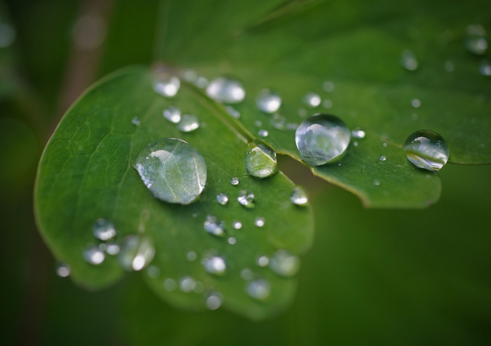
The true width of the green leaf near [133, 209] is 2cm.
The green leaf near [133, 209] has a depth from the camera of 3cm.
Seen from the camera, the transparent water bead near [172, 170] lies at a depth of 3cm.
